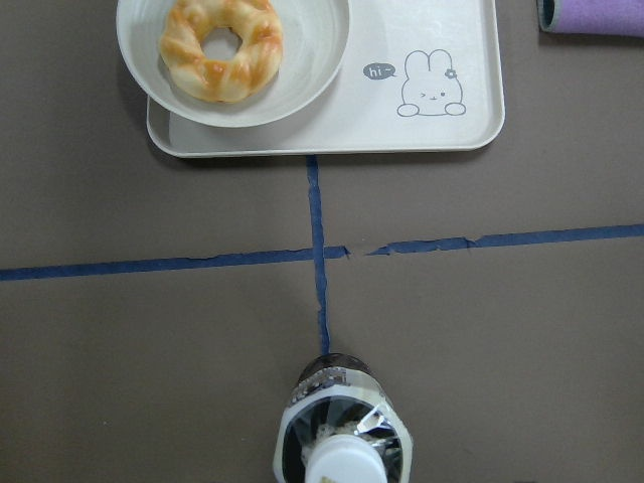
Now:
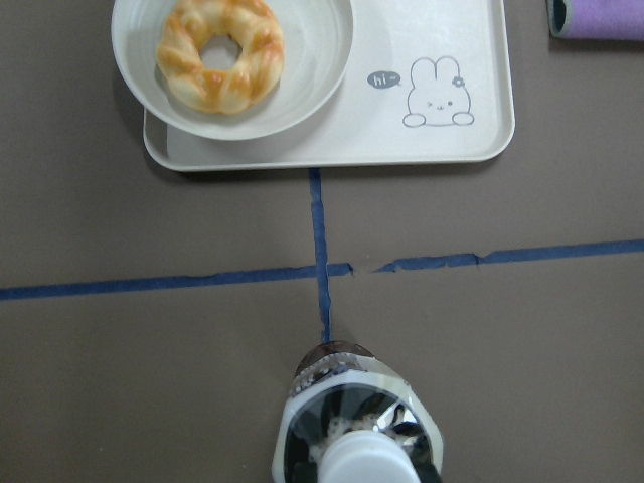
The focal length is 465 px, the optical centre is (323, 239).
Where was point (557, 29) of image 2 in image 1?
[546, 24]
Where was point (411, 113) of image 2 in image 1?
[405, 103]
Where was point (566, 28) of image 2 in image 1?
[554, 23]
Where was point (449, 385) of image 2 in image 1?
[440, 364]
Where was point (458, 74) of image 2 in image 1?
[450, 67]
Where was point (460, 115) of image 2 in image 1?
[452, 105]
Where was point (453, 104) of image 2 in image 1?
[445, 95]
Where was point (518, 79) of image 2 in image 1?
[508, 72]
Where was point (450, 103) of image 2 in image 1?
[443, 94]
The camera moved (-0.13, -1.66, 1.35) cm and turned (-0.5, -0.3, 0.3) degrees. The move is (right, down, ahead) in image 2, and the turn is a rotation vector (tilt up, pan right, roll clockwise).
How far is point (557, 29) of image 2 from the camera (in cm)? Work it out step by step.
Match in image 1: (546, 24)
Lens distortion: small
Corrected for the turn = (546, 24) rotated by (0.5, 0.3, -0.3) degrees = (549, 17)
Disparity in y = 17 − 29 = -12 px
Pixels from centre = 17 − 239 = -222 px
Depth = (focal length × move down − pixels from centre × move ahead) ÷ disparity = (465 × (-1.66) − (-222) × 1.35) ÷ (-12) = (-771.9 − (-299.7)) ÷ (-12) = -472.2 ÷ (-12) = 39.4 cm
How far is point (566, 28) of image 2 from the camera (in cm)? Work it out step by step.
Match in image 1: (554, 23)
Lens distortion: small
Corrected for the turn = (554, 23) rotated by (0.5, 0.3, -0.3) degrees = (557, 16)
Disparity in y = 16 − 28 = -12 px
Pixels from centre = 16 − 239 = -223 px
Depth = (focal length × move down − pixels from centre × move ahead) ÷ disparity = (465 × (-1.66) − (-223) × 1.35) ÷ (-12) = (-771.9 − (-301.05)) ÷ (-12) = -470.85 ÷ (-12) = 39.2 cm
